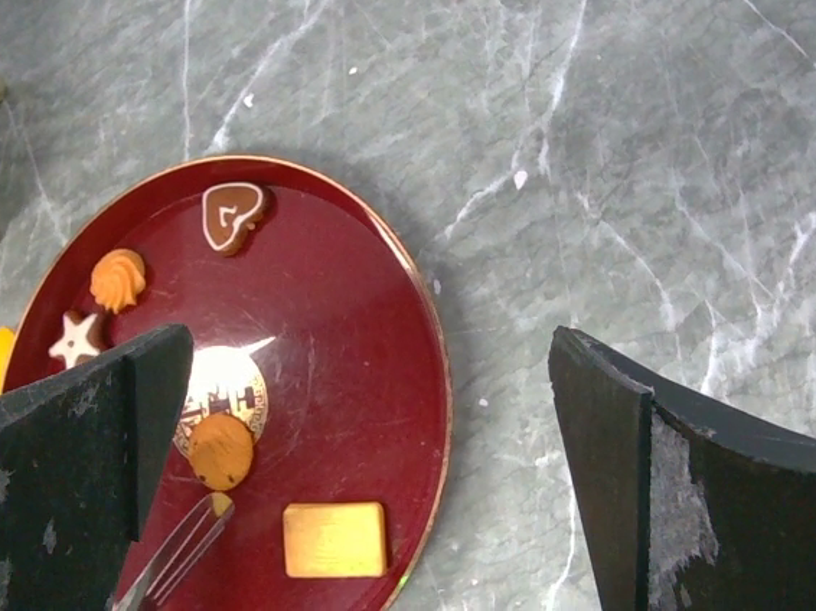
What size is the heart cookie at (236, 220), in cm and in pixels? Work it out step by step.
Physical size ≈ 4.2 cm
Opposite edges: (234, 183), (238, 250)
Size in pixels = √((238 − 234)² + (250 − 183)²) = 67 px
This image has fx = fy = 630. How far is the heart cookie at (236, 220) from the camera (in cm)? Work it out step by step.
Distance = focal length × physical size ÷ size in pixels = 630 × 4.2 ÷ 67 = 39.5 cm
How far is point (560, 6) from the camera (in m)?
0.36
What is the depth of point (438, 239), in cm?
35.5
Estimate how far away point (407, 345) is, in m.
0.34
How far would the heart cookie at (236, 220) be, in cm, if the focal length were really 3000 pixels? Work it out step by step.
Distance = focal length × physical size ÷ size in pixels = 3000 × 4.2 ÷ 67 = 188.1 cm
